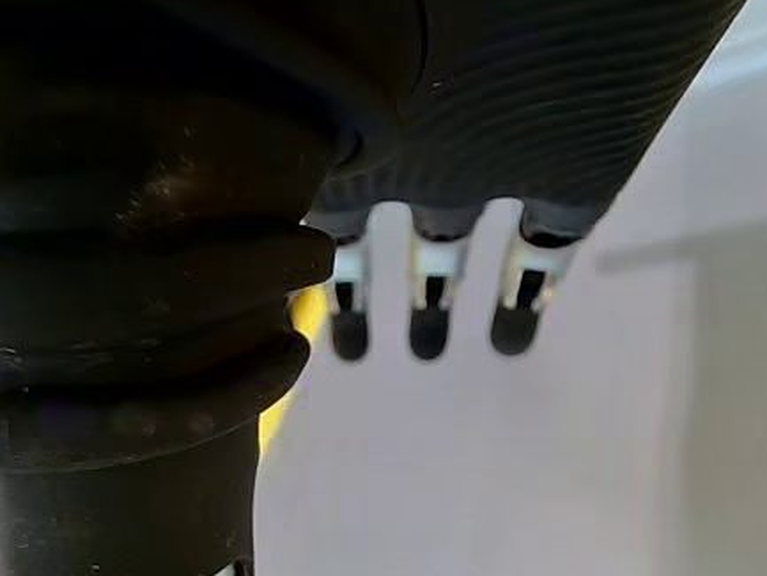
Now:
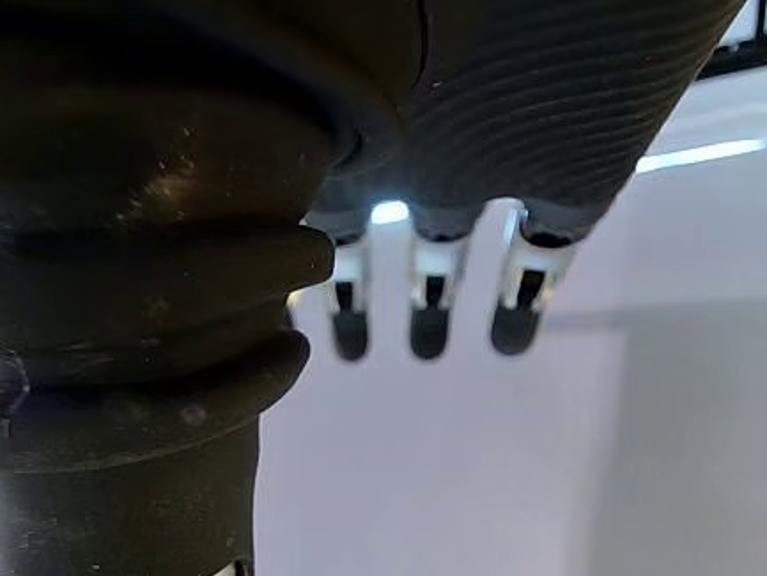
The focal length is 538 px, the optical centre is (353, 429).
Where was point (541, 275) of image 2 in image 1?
on the gripper
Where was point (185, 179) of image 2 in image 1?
on the gripper
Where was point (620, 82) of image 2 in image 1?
on the gripper
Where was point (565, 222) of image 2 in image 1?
on the gripper
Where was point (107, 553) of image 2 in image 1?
on the gripper
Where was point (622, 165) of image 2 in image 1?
on the gripper
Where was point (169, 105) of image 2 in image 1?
on the gripper
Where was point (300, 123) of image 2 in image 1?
on the gripper
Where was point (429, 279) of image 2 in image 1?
on the gripper
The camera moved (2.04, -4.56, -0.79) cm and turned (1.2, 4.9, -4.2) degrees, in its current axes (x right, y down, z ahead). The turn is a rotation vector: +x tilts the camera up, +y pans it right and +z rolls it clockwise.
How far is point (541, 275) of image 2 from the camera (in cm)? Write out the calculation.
Match in image 1: it moves with the camera, so can't triangulate
Depth by eye ~ 14.6 cm
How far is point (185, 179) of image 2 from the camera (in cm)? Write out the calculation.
Match in image 1: it moves with the camera, so can't triangulate
Depth by eye ~ 5.2 cm
